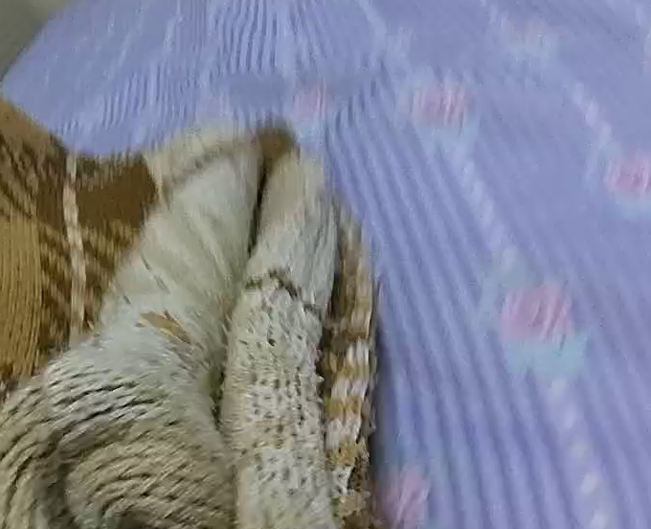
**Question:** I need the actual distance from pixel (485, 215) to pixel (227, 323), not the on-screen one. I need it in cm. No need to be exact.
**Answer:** 10 cm

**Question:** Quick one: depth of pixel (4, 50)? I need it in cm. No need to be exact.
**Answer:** 163 cm

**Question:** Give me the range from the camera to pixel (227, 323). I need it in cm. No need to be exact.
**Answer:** 11 cm

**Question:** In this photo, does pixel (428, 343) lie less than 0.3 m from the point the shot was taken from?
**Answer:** Yep

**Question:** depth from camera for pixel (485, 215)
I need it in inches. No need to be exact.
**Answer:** 7 in

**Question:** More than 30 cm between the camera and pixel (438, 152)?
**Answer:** Nope

